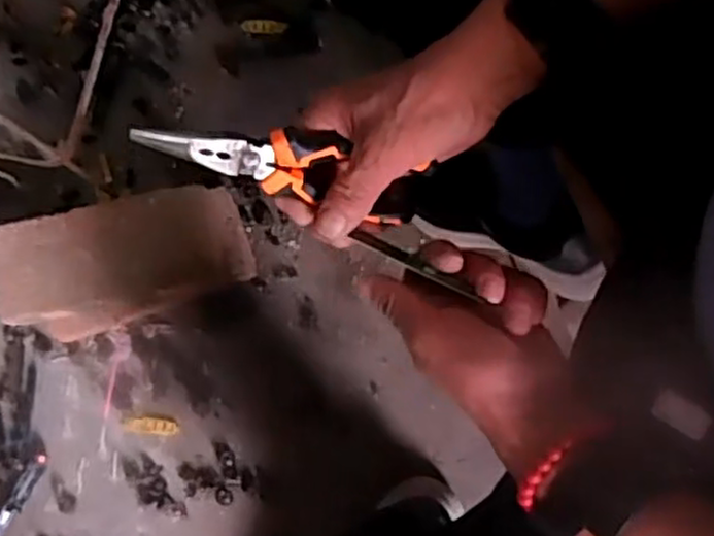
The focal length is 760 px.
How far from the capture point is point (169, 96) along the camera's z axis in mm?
851

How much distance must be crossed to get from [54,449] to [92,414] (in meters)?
0.051

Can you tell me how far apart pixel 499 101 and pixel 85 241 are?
1.616 ft

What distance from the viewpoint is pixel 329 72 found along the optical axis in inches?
32.76

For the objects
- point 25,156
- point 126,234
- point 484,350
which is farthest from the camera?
point 126,234

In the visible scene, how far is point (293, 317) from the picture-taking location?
0.807m

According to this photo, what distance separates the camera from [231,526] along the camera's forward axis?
0.766m

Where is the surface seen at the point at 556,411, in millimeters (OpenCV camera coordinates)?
(97, 69, 365)

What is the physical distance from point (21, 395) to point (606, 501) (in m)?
0.661

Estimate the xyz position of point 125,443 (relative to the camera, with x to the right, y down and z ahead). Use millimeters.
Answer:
(-240, 182, 797)

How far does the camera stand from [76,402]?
0.810m

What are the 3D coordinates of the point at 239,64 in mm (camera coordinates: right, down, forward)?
(-131, -229, 849)

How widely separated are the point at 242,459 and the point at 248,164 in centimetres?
46.9

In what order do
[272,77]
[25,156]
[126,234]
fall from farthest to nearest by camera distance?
[272,77] > [126,234] > [25,156]

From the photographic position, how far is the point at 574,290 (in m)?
0.699

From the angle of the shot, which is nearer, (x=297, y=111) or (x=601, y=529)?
(x=601, y=529)

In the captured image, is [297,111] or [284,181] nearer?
[284,181]

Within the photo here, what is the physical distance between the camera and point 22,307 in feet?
2.412

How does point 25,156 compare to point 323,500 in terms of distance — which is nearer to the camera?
point 25,156

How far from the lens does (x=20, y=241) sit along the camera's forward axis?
745 millimetres

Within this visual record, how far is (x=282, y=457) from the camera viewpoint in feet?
2.576

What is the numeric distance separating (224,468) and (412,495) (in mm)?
197

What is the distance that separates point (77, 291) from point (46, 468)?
0.663 feet
